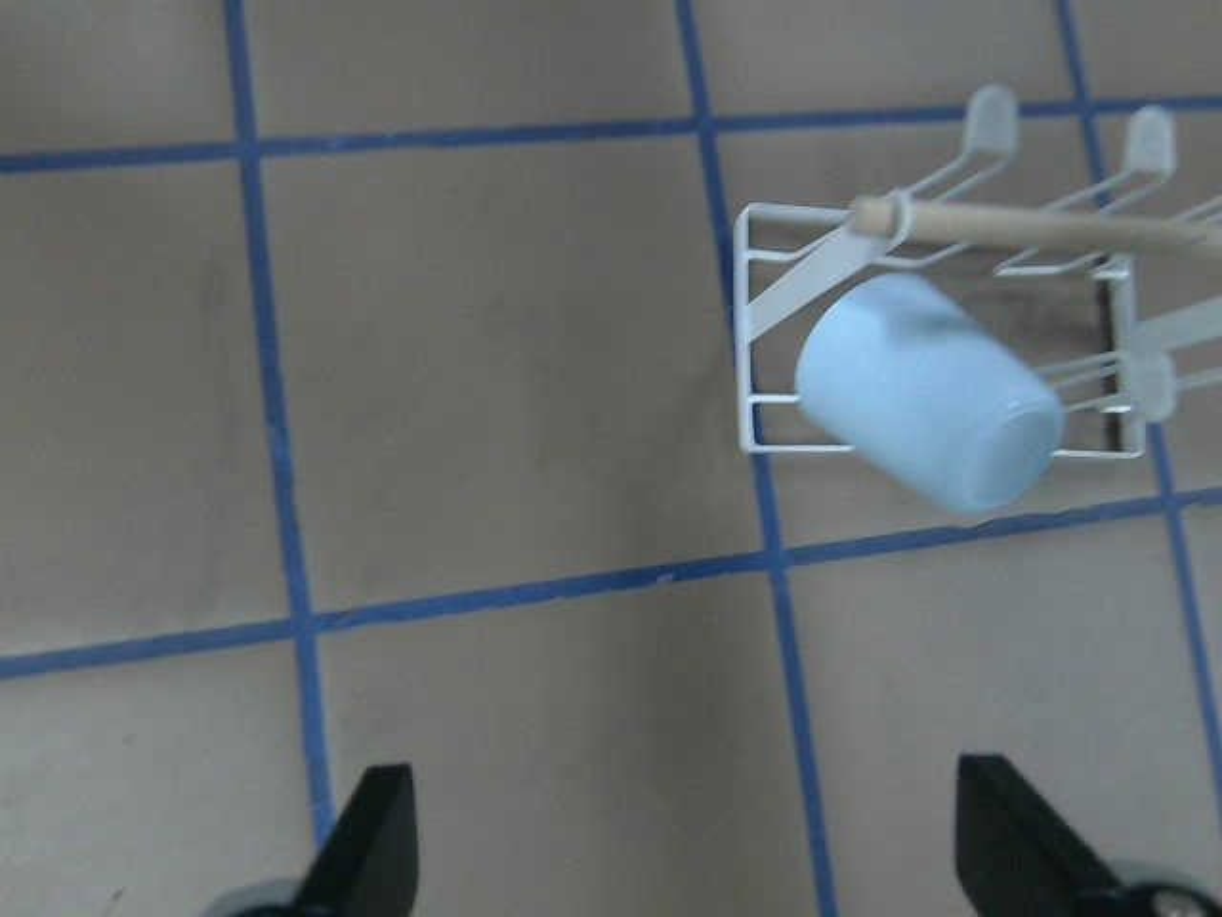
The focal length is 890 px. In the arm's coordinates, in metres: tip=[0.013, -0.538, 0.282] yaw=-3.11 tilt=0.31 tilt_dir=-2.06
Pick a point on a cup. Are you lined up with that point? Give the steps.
Cup: at (905, 381)
Going straight down, the gripper lands at: (553, 664)
Error right in the picture ≈ 0.125 m
Error up in the picture ≈ 0.112 m
Picture right, in the arm's axes = (cos(yaw), sin(yaw)) = (cos(-3.11), sin(-3.11)) = (-1.000, -0.032)
Picture up, in the arm's axes = (-sin(yaw), cos(yaw)) = (0.032, -1.000)
Move = error right × picture right + error up × picture up = 0.125 × (-1.000, -0.032) + 0.112 × (0.032, -1.000) = (-0.121, -0.116) m
Goal = tip + move = (0.013, -0.538) + (-0.121, -0.116) = (-0.108, -0.654) m
Length of the move = √((-0.121)² + (-0.116)²) = 0.168 m
Lined up (within 0.02 m)? 0.168 ≥ 0.02, so no
